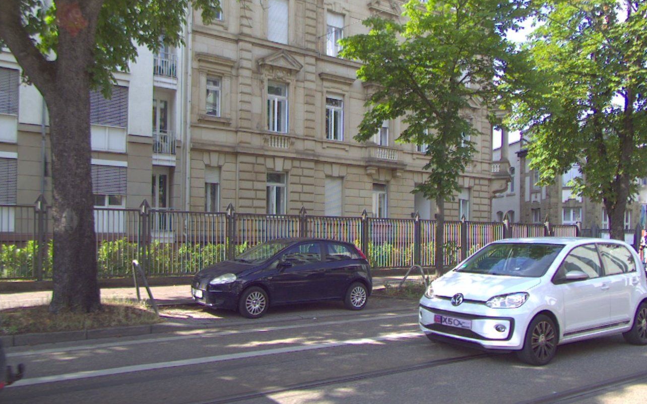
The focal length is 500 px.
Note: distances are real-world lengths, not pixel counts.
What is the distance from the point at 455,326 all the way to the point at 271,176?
19639 millimetres

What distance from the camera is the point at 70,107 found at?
7.66 meters

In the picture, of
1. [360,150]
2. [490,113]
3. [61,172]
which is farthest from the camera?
[360,150]

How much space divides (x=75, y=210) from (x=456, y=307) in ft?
19.5

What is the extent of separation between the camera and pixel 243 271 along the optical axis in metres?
9.11

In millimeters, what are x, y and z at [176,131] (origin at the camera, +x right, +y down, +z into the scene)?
(-5924, -2723, 19482)

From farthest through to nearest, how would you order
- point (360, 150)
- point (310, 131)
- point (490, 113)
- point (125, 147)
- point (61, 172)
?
point (360, 150) → point (310, 131) → point (125, 147) → point (490, 113) → point (61, 172)

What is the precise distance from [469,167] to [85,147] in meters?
25.0

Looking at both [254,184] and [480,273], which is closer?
[480,273]

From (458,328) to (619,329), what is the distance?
2.87 meters

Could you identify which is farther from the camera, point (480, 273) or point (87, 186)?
point (87, 186)

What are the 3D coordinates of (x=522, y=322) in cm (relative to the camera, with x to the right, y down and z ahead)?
(229, 135, 602)

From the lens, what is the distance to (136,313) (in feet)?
26.4

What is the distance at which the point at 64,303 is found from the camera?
756 cm

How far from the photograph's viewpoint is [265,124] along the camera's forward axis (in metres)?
22.5

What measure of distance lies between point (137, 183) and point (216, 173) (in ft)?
11.5

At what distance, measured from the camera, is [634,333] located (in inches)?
296

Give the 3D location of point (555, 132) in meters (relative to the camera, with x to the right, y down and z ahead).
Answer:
(7.99, -2.30, 18.50)

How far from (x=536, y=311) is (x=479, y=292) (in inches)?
29.7

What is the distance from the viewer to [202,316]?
895cm

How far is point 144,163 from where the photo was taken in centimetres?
1863

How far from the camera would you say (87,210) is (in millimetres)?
7938

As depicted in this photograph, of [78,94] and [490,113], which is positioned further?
[490,113]
